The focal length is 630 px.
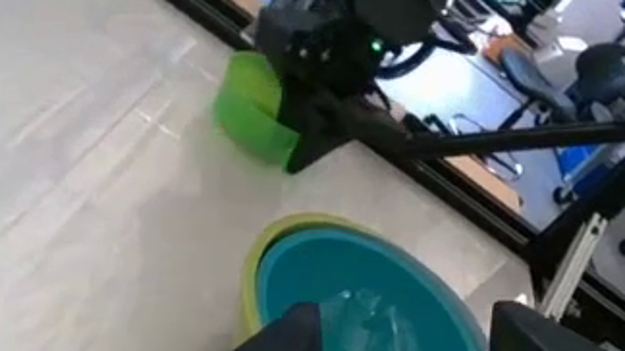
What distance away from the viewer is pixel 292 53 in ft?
1.706

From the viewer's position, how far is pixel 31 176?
1.326 feet

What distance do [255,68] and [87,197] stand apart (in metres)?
0.210

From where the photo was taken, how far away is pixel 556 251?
69.3 centimetres

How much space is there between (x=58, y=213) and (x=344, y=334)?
195 mm

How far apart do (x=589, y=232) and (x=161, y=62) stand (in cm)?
47.0

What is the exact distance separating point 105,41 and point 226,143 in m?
0.137

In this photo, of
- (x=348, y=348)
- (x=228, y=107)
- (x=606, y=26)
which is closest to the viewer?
(x=348, y=348)

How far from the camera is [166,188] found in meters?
0.471

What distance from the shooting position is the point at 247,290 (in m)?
0.341

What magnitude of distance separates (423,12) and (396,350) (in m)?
0.244

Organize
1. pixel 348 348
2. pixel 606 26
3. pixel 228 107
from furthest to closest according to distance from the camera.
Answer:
pixel 606 26, pixel 228 107, pixel 348 348

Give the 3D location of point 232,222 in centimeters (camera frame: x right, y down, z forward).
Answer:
(-6.1, 3.7, 48.6)

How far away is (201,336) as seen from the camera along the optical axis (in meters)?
0.387

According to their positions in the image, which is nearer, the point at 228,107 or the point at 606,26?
the point at 228,107

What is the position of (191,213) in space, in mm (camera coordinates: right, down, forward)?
(-88, 28, 467)

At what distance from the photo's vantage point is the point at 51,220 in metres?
0.388

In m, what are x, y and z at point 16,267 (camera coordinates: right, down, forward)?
(-0.163, 0.051, 0.351)

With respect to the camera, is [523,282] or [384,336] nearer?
[384,336]

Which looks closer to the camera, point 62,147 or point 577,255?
point 62,147

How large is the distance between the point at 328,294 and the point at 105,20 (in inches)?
13.52

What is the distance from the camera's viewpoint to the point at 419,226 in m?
0.646

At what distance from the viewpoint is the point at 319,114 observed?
528mm
